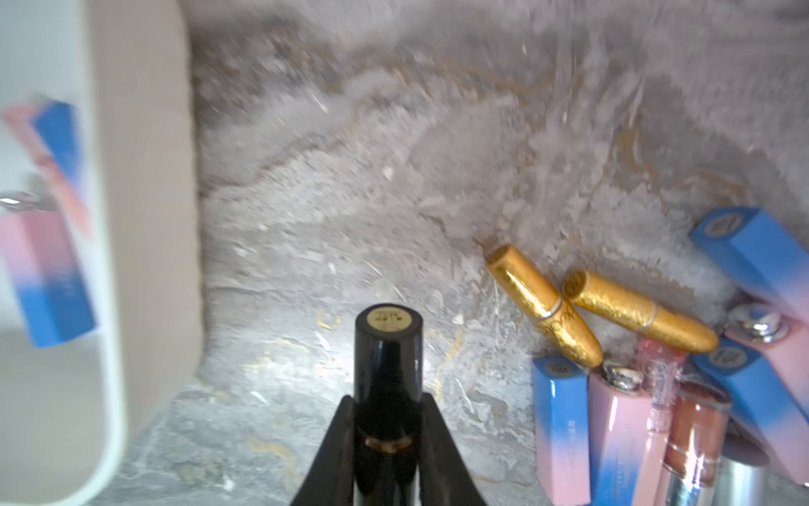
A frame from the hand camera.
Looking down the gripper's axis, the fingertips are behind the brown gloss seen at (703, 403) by 0.035 m.
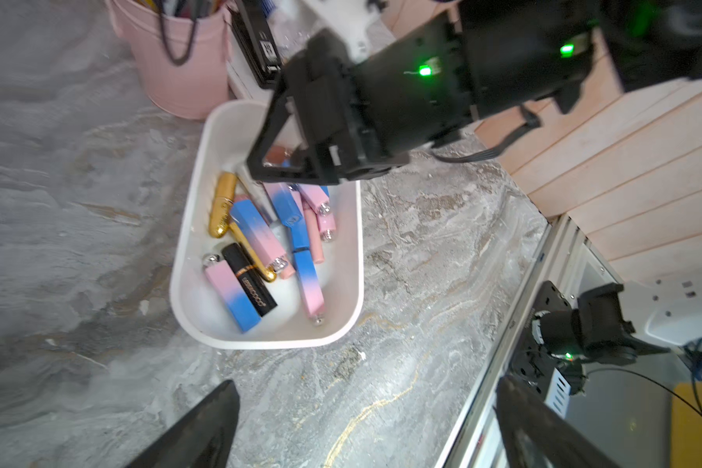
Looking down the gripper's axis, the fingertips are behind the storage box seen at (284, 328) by 0.148 m.
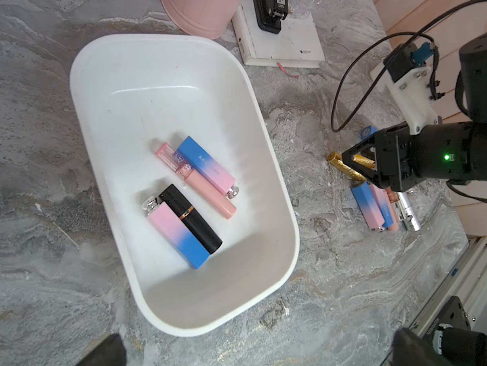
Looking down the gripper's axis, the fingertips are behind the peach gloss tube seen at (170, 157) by 0.203 m.
